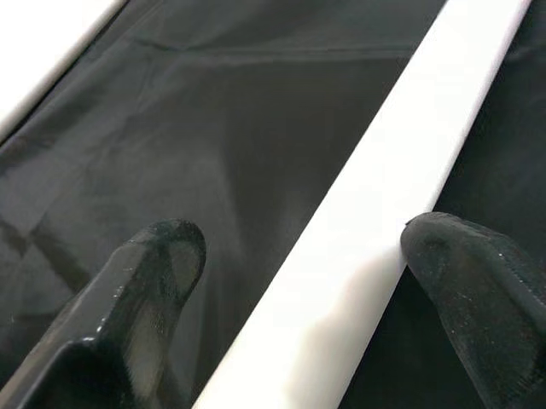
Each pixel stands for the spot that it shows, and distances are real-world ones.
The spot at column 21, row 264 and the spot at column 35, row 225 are 2.7 cm apart.
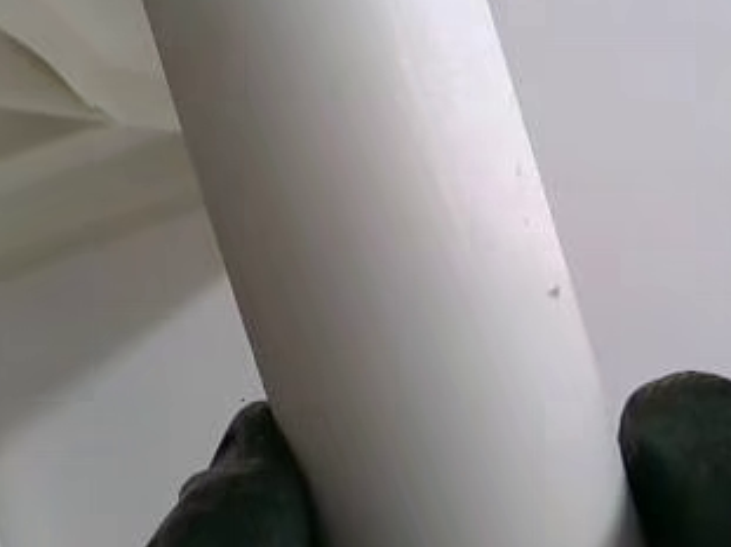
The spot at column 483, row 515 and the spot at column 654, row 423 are 1.8 cm apart.
